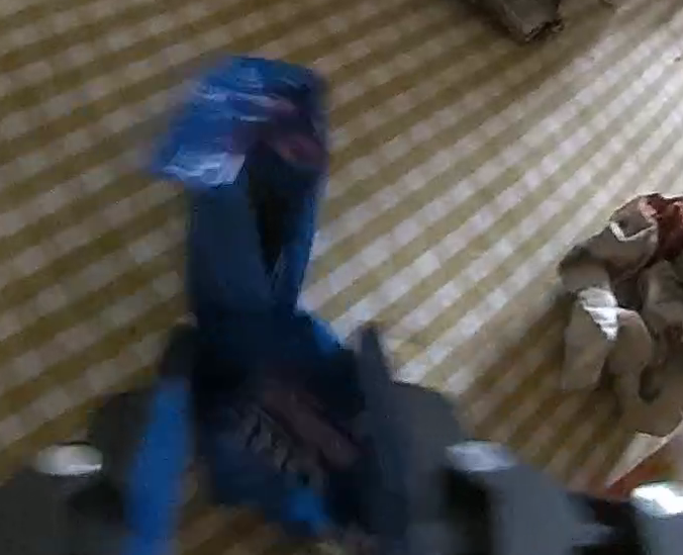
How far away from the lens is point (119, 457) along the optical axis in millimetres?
79

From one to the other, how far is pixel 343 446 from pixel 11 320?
75 millimetres

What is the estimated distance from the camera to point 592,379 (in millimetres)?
166

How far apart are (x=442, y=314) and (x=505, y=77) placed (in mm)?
85

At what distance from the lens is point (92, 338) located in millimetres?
128

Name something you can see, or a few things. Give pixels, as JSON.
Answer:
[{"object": "blue snack wrapper", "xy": [252, 198]}]

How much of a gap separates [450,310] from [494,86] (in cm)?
7.6

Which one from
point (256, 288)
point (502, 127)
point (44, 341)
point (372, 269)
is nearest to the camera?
point (256, 288)

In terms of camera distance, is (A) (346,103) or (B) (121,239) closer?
(B) (121,239)

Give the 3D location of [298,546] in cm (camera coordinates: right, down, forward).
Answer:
(-0.9, 6.4, 13.7)

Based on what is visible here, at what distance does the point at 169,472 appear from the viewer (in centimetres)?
8.4

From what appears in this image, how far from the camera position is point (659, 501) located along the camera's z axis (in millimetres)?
76

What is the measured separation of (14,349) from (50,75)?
0.07m

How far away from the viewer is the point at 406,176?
0.554 feet

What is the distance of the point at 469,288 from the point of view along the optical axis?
0.555 feet

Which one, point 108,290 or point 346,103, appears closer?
point 108,290

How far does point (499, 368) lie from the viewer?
0.17 m

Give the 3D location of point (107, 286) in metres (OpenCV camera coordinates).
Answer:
(-0.052, 0.003, 0.132)
